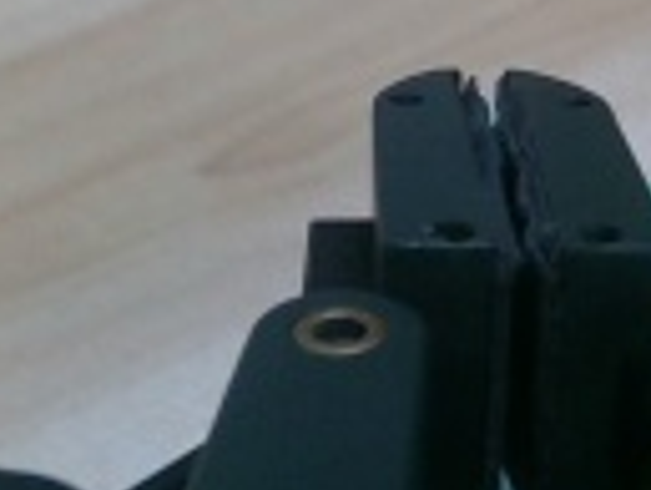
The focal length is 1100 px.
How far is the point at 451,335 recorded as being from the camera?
8.7 cm

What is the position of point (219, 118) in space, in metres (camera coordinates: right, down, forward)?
(-0.023, -0.028, 0.244)

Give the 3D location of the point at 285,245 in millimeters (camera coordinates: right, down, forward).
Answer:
(-8, 0, 232)

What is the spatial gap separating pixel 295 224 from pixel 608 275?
0.15 metres

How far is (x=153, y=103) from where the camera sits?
0.24m

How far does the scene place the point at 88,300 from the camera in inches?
8.78

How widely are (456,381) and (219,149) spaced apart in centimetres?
16.0

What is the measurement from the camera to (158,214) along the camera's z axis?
232mm

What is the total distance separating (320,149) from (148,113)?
3.9 centimetres

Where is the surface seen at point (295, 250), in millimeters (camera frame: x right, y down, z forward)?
(-6, 1, 231)

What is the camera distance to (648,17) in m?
0.27

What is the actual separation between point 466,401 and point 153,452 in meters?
0.13

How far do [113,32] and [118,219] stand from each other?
0.05 m

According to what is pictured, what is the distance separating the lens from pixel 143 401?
0.21 metres

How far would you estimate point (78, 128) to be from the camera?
24.1cm

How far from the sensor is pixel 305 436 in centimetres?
6.8

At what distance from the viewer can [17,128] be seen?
0.786ft
